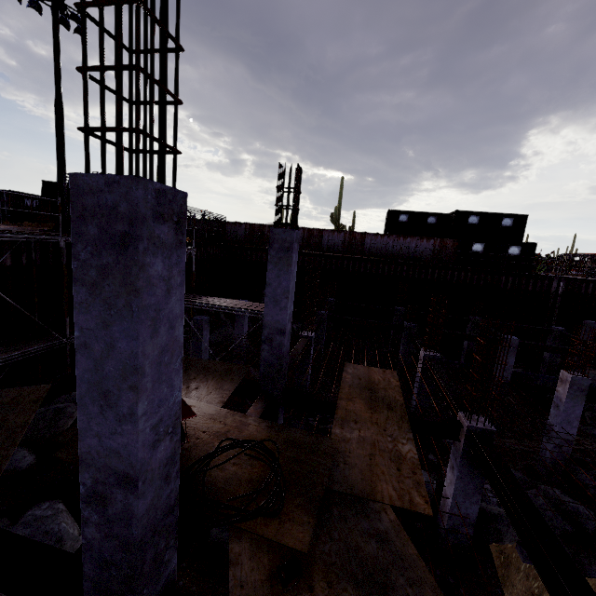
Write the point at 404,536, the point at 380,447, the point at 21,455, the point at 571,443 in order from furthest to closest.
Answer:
1. the point at 571,443
2. the point at 21,455
3. the point at 380,447
4. the point at 404,536

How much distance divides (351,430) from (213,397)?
3.30 m

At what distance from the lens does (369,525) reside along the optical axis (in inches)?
164

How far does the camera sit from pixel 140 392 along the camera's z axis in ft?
7.89

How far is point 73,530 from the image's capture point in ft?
23.0

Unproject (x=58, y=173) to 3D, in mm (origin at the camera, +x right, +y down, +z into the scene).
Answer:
(-10901, -5652, 13547)

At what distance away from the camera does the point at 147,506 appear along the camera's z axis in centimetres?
270

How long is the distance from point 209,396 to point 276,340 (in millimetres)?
2086

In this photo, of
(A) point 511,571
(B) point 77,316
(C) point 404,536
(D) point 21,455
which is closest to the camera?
(B) point 77,316

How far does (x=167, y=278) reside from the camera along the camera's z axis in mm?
2562

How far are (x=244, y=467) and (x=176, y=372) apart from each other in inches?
116

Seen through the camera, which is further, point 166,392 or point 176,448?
point 176,448

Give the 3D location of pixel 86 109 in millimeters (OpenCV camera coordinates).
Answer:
(-1564, -1392, 2199)

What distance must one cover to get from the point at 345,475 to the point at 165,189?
16.6ft

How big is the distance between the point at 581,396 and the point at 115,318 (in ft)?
48.1

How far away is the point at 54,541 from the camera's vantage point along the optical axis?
259 inches

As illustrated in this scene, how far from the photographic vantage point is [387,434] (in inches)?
248

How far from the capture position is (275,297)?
7.29m

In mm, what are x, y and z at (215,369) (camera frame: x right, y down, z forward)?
(-2411, 2084, 8719)

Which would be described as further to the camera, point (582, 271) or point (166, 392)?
point (582, 271)

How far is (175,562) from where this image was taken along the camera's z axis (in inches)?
131

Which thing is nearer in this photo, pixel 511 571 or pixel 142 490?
pixel 142 490

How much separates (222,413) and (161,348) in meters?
4.34
